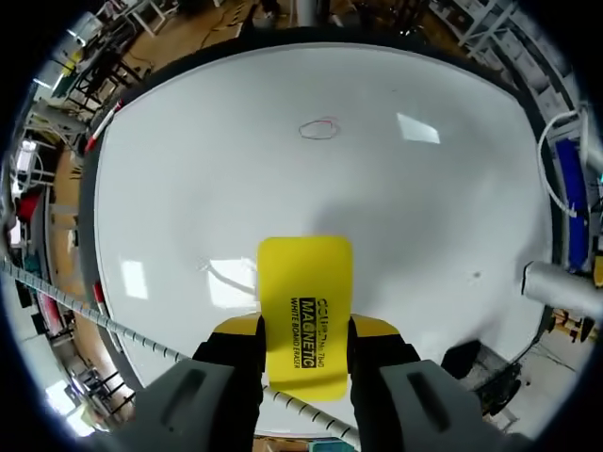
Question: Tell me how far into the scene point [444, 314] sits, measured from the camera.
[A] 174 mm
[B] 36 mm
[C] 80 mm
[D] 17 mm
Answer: A

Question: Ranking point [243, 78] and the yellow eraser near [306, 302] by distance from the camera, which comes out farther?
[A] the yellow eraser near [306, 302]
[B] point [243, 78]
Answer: B

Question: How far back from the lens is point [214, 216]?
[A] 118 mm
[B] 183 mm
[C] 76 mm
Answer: B

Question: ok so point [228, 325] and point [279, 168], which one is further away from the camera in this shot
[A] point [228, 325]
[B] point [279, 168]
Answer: B

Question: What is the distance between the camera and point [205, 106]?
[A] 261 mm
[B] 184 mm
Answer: B

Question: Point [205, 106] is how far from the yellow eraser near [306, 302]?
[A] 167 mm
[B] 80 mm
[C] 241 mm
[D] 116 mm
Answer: C

